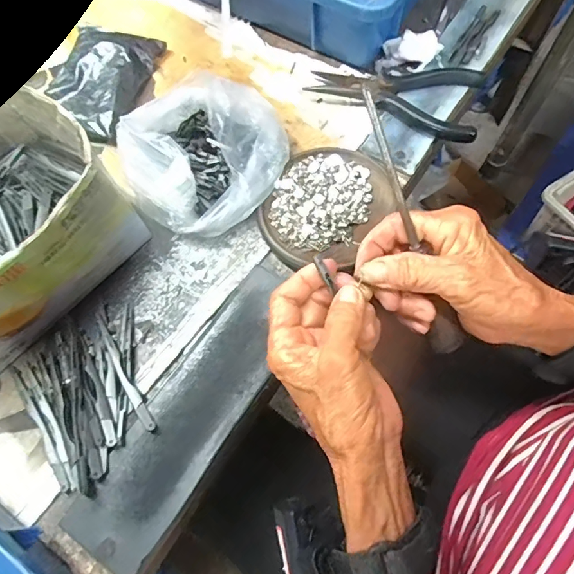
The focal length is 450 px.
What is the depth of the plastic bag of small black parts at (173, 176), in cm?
36.1
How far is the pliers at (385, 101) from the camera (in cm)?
40.4
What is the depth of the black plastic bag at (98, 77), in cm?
42.9
